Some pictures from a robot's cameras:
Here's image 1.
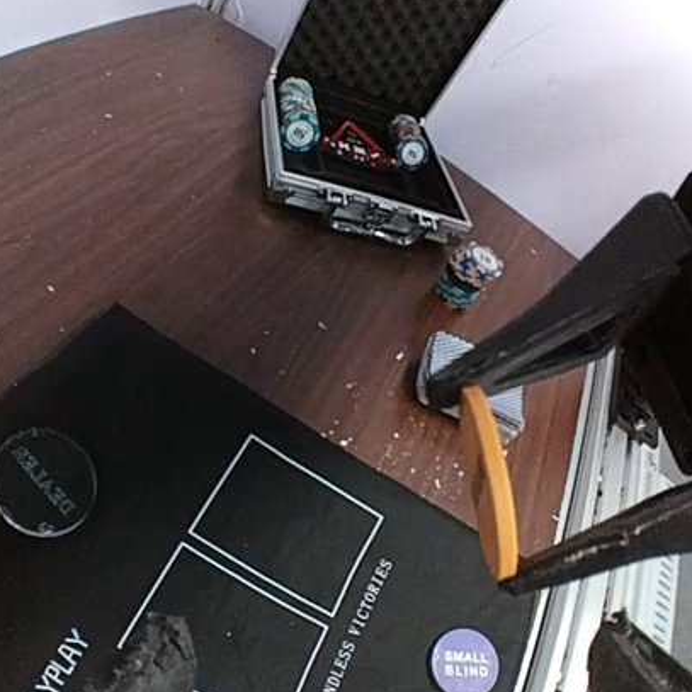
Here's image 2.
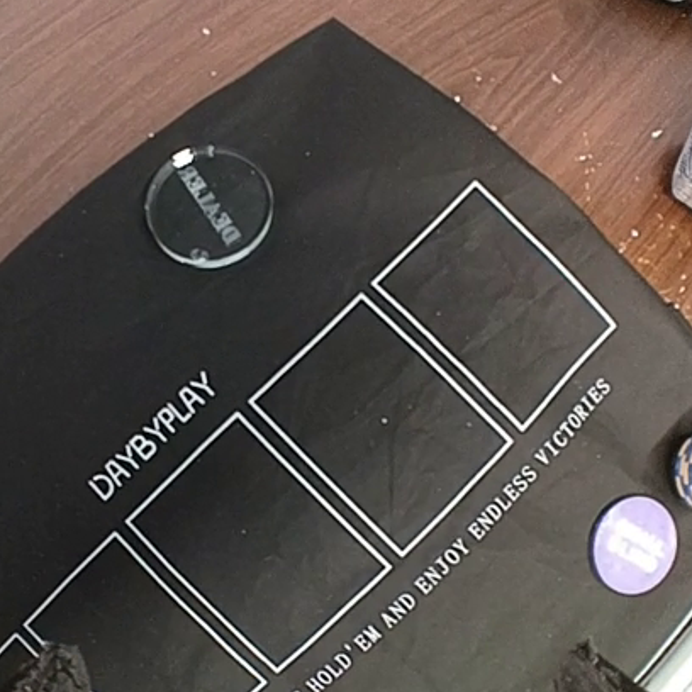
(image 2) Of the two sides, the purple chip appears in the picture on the right.
